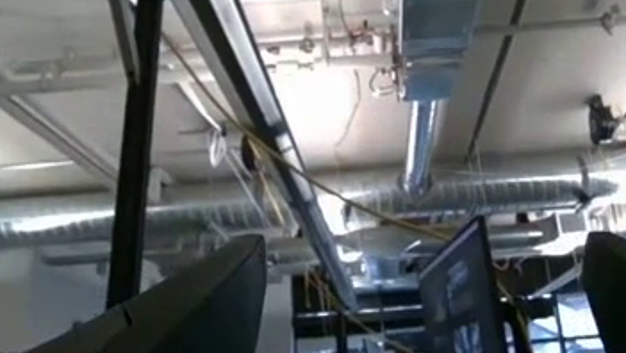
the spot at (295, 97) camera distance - 3.41 meters
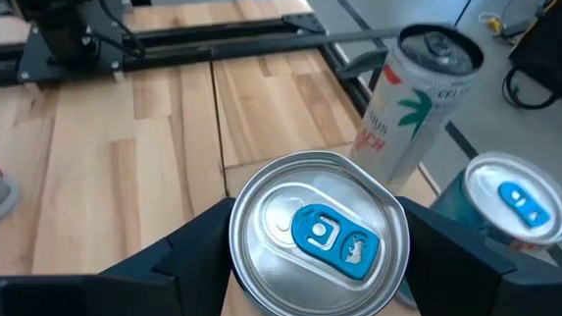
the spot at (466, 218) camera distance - 0.16 meters
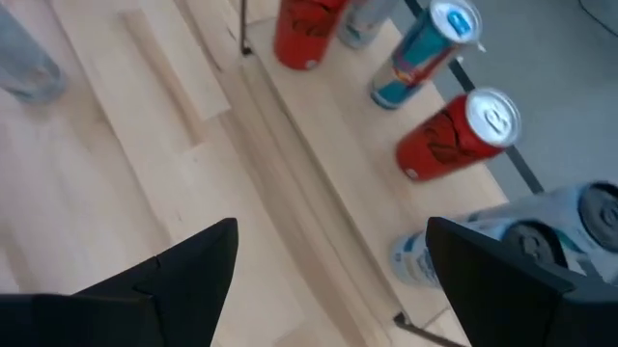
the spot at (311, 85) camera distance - 0.38 meters
